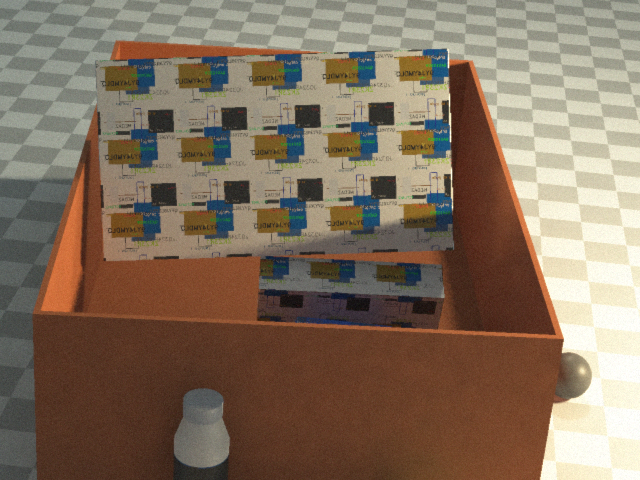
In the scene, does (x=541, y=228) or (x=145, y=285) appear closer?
(x=145, y=285)

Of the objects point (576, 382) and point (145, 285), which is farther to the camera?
point (145, 285)

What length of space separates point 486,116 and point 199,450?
1.822ft

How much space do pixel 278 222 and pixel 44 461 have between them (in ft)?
1.034

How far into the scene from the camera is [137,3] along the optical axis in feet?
7.383

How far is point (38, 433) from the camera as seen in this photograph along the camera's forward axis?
112.5cm

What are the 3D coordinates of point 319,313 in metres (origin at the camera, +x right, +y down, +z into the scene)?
(0.000, 0.067, 1.324)

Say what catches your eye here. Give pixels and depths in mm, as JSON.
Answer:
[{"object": "box", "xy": [350, 291], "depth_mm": 1304}, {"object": "ball", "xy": [573, 376], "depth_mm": 1309}]

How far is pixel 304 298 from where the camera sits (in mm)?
1308

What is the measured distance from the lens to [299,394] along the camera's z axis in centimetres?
111.4

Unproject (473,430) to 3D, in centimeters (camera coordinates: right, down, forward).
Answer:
(12.0, 14.9, 113.3)

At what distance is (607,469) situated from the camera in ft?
4.069

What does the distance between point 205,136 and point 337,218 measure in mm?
141

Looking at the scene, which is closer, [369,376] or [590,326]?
[369,376]

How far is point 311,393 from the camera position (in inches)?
43.85

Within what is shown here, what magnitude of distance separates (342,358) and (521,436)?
0.524ft

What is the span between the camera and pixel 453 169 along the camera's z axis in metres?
1.684

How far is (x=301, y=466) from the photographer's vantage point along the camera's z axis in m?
1.145
